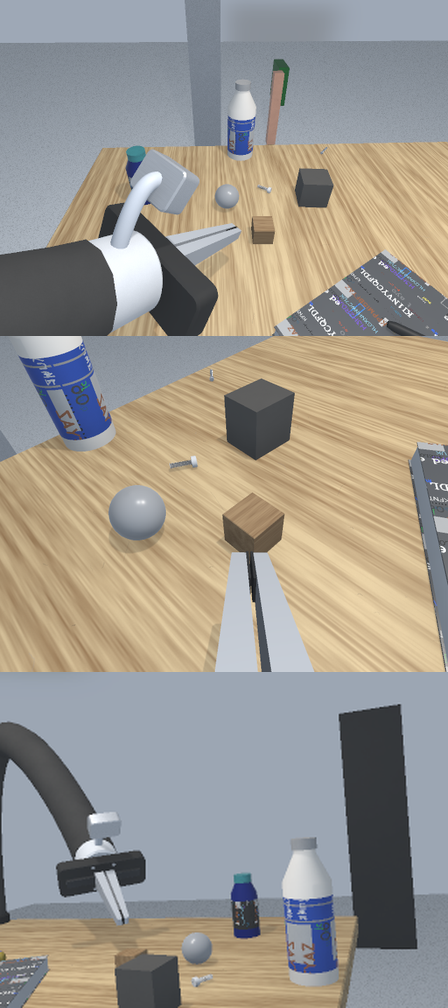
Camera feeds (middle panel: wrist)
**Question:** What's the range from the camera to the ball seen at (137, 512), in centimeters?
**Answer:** Maybe 21.7 centimeters.

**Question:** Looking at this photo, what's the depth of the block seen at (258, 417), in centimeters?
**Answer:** Close to 27.4 centimeters.

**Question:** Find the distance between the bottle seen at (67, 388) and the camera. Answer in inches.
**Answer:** The depth is 11.3 inches.

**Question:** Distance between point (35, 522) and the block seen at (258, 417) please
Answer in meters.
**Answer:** It comes to 0.217 meters.

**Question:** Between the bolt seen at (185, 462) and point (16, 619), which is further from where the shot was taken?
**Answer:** The bolt seen at (185, 462) is more distant.

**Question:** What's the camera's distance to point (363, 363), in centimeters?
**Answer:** It's roughly 44.5 centimeters from the lens.

